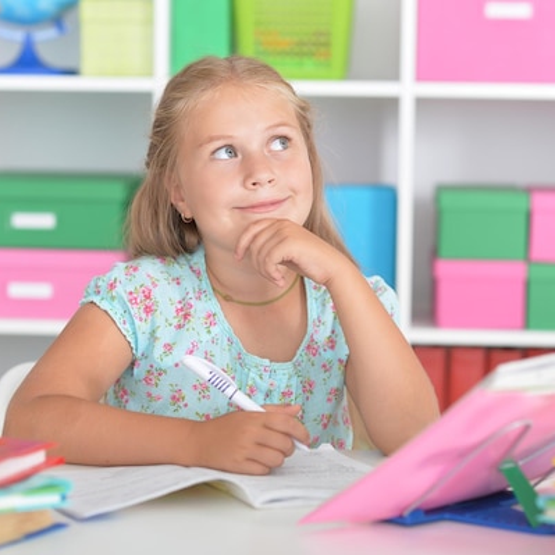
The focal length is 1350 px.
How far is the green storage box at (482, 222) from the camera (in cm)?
260.2
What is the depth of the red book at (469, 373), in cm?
266.2
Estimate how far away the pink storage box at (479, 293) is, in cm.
261.9
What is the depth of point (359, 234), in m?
2.613
